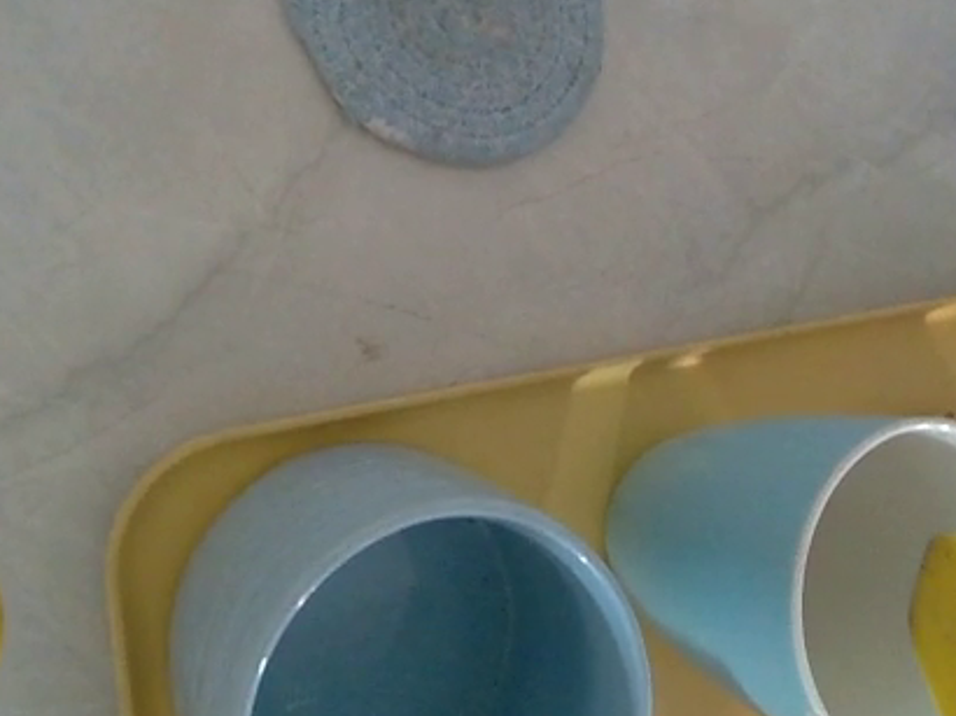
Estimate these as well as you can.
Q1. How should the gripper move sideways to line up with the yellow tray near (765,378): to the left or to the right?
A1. Right.

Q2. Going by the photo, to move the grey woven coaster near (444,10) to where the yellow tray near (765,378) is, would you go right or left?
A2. Right.

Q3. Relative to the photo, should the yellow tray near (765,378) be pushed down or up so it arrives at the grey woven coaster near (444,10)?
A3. Up.

